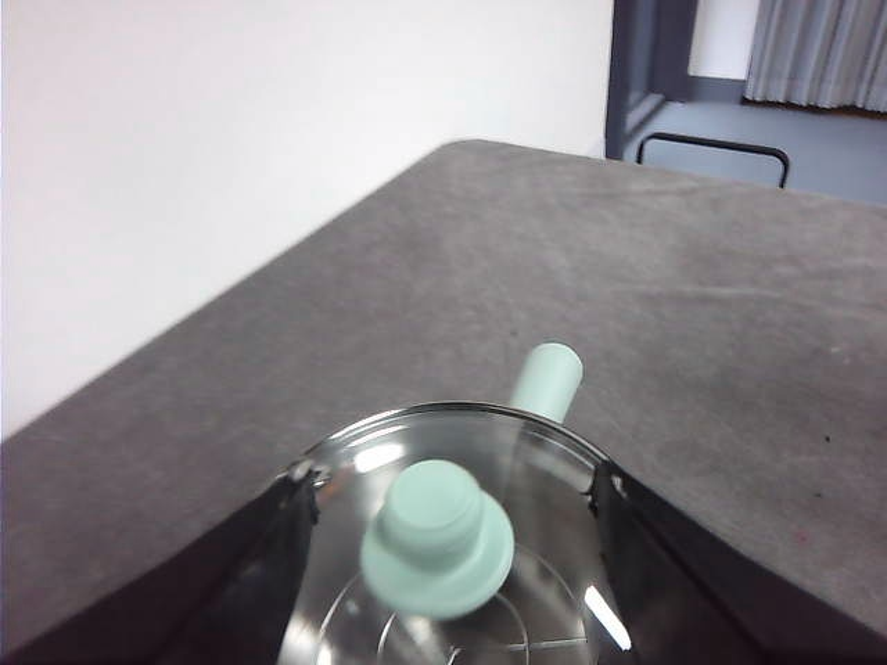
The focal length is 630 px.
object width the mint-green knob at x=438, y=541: 4cm
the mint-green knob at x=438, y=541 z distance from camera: 19cm
